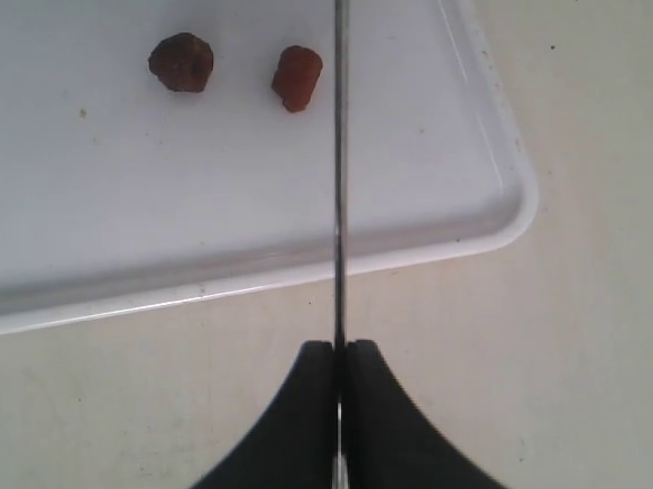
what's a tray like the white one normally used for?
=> it's normally used for holding or carrying food and other small items.
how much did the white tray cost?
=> i can't tell the tray's price from a photo.
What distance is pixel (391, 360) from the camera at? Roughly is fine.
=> 8 inches
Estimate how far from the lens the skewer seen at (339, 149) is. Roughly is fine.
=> 9 inches
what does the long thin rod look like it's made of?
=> shiny metal, probably steel
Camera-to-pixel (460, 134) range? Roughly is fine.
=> 10 inches
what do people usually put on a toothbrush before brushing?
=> toothpaste
